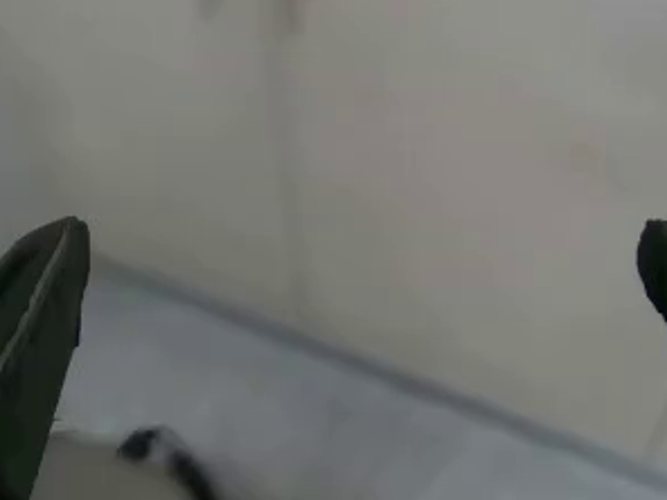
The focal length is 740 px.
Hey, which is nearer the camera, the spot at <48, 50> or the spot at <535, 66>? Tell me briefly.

It looks like the spot at <535, 66> is nearer.

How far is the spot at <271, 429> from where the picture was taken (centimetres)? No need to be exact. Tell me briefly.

92 cm or so.

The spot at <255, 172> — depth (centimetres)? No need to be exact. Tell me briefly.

It's about 87 cm away.

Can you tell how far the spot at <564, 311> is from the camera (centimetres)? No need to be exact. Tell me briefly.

Its depth is about 79 cm.

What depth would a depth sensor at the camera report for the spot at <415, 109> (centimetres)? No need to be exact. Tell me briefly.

Looks like 70 cm.

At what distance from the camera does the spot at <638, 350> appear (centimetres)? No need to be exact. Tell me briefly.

Roughly 78 cm.

